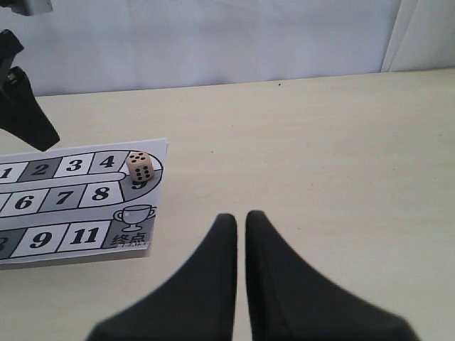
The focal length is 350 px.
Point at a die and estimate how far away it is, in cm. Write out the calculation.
Position in the image: (140, 165)
Endpoints: (136, 151), (144, 182)
Span in pixels = √((144 − 136)² + (182 − 151)²) = 32 px
Real span ≈ 4.0 cm
Distance from the camera = focal length × real span / span in pixels = 350 × 4.0 / 32 = 43.8 cm
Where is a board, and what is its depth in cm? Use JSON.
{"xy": [43, 249], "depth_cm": 36.4}
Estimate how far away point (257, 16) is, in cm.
61.0
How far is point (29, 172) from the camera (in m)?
0.48
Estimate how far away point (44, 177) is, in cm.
46.8
